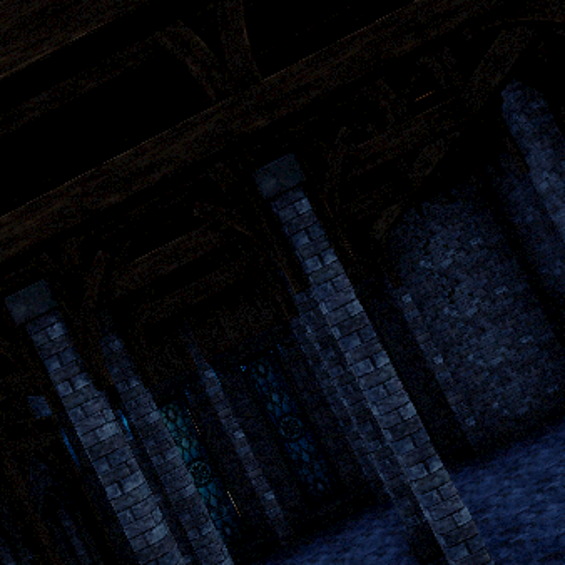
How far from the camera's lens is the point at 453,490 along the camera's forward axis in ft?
23.8

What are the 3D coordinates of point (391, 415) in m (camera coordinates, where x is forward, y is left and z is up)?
(7.43, -1.52, -1.90)

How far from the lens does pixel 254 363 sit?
15.7m

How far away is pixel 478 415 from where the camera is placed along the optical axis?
49.7 ft

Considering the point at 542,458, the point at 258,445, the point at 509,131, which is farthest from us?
the point at 258,445

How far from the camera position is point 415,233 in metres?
16.1

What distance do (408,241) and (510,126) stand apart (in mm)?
3775

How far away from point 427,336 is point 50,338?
35.9 ft

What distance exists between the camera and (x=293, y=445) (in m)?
15.3

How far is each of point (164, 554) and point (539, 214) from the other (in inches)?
486

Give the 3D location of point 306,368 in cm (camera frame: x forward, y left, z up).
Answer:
(1547, -68, -259)

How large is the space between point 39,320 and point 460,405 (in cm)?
1180

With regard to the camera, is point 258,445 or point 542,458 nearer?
point 542,458

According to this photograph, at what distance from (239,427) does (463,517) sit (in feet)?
28.2

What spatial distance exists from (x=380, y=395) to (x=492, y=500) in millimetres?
6076

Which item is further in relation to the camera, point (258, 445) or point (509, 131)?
point (258, 445)

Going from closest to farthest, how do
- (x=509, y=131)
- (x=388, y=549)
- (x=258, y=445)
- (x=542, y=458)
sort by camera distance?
(x=388, y=549) → (x=542, y=458) → (x=509, y=131) → (x=258, y=445)

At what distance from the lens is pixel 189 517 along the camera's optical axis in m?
9.86

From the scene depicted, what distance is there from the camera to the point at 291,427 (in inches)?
605

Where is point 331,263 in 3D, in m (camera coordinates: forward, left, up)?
(7.83, -0.67, 0.21)

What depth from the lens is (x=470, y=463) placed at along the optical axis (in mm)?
14635

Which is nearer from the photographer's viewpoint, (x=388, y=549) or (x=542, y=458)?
(x=388, y=549)

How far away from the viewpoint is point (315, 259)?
7827 mm
